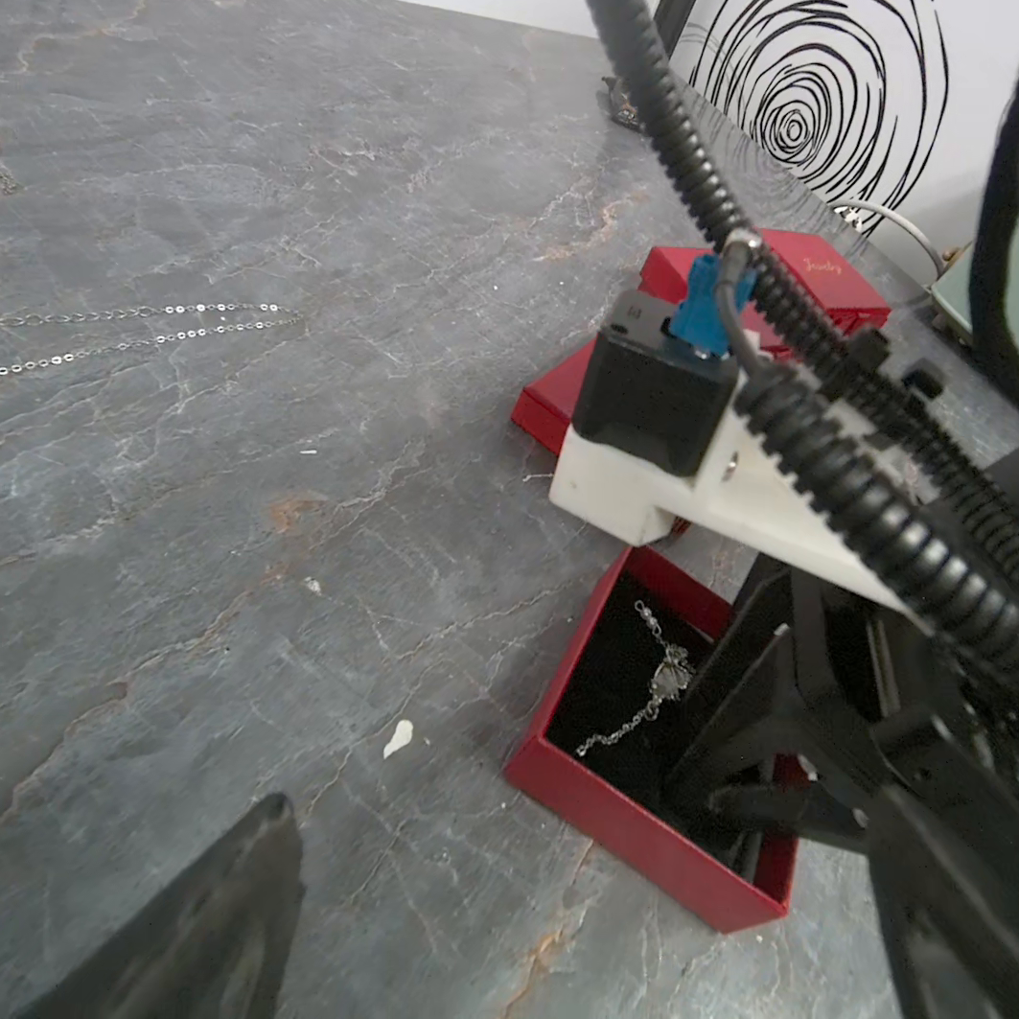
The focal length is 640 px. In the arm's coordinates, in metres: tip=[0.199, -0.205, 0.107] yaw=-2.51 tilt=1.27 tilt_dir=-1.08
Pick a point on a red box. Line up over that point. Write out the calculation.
Red box: at (732, 905)
Spot straight below the gripper: (416, 943)
Gap right in the image ≈ 0.086 m
Gap up in the image ≈ 0.010 m
Image right, in the arm's axes = (cos(yaw), sin(yaw)) = (cos(-2.51), sin(-2.51)) = (-0.807, -0.590)
Image up, in the arm's axes = (-sin(yaw), cos(yaw)) = (0.590, -0.807)
Move = gap right × image right + gap up × image up = 0.086 × (-0.807, -0.590) + 0.010 × (0.590, -0.807) = (-0.064, -0.059) m
New position = tip + move = (0.199, -0.205) + (-0.064, -0.059) = (0.135, -0.264) m
Distance to move = √((-0.064)² + (-0.059)²) = 0.087 m
Lined up already (within 0.02 m)? 0.087 ≥ 0.02, so no
